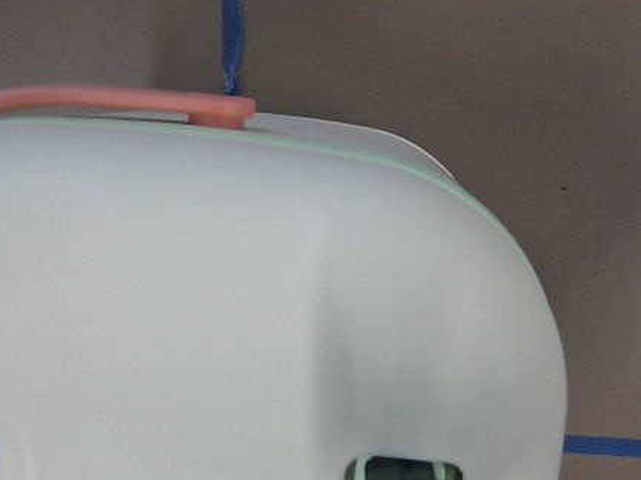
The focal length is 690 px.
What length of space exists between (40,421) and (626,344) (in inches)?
10.76

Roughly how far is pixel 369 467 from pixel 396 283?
4.3cm

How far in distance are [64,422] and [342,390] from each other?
0.200ft

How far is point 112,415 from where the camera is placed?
0.494ft

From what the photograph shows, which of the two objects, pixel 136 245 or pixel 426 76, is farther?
pixel 426 76

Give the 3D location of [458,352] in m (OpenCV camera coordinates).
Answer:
(0.030, 0.024, 0.147)

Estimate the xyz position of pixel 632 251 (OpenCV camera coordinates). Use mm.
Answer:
(146, 6, 318)

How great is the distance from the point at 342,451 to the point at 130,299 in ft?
0.183

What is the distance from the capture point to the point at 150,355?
0.147 meters

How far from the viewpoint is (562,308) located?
327 millimetres

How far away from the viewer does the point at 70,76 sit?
32.1 cm

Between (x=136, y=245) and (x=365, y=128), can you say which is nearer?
(x=136, y=245)

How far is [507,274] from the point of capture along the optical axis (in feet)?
0.496

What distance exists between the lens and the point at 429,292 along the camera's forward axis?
0.479 feet

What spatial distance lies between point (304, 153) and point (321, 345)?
0.044 m

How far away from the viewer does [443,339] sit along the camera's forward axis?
0.147 m

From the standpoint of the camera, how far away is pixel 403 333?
0.146 m

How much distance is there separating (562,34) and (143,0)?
184mm

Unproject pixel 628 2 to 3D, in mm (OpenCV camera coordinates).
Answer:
(132, -102, 293)

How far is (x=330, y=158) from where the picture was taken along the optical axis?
0.157m

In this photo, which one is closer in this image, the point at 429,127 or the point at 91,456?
the point at 91,456
